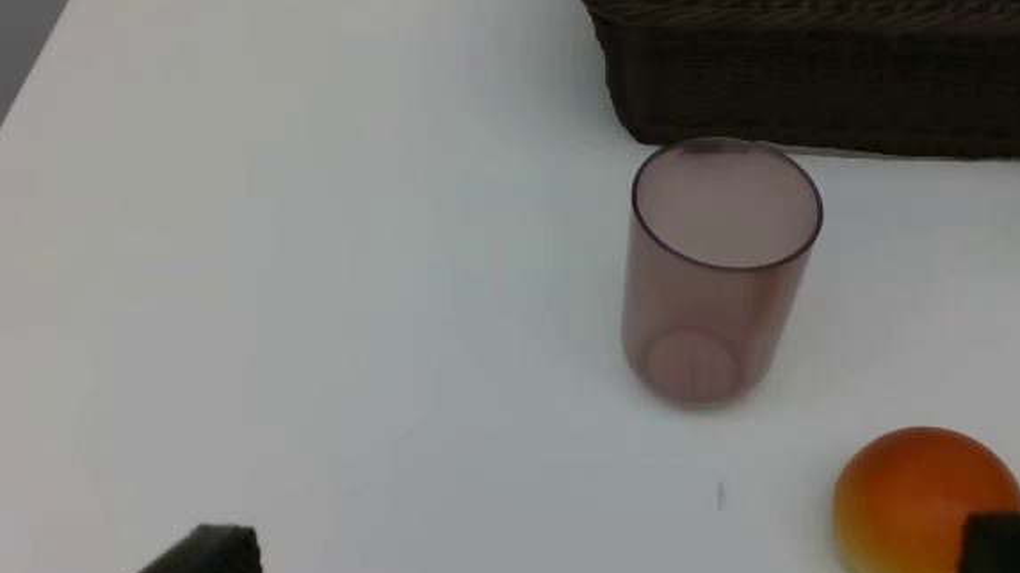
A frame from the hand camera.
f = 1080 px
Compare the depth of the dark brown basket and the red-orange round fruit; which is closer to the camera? The red-orange round fruit, I think.
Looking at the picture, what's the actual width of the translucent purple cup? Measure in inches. 2.5 inches, roughly.
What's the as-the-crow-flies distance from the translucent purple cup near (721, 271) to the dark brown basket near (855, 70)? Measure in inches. Close to 6.7 inches.
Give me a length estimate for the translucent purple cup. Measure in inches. It measures roughly 4.3 inches.
